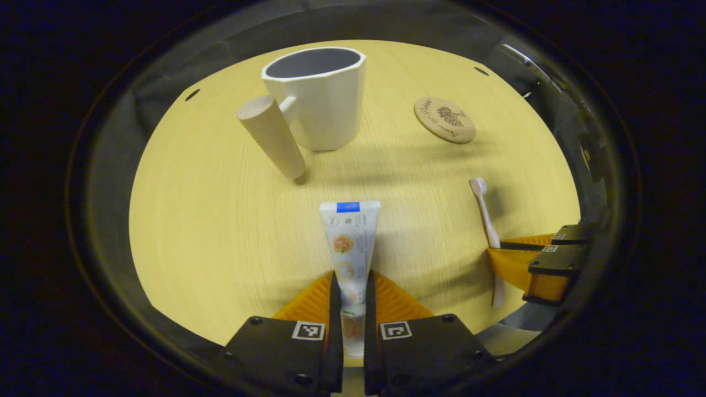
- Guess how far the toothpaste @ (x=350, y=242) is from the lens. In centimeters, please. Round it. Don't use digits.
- eleven centimetres
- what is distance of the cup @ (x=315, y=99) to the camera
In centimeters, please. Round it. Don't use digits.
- ten centimetres
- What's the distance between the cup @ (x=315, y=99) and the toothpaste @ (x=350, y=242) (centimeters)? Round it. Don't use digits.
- twelve centimetres
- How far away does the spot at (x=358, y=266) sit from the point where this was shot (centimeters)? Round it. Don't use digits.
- eleven centimetres
